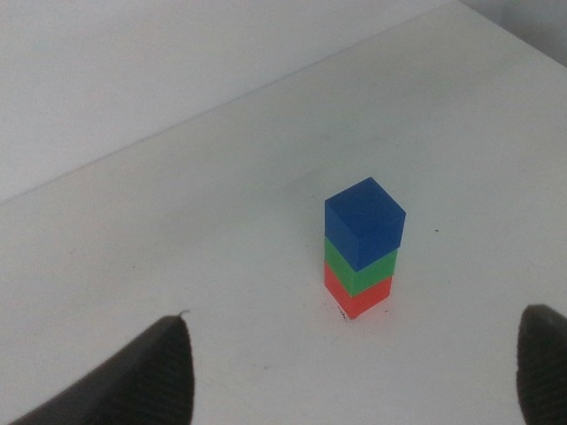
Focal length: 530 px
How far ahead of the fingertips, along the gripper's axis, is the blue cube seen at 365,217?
Roughly 0.313 m
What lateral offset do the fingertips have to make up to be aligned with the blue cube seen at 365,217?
Right 0.020 m
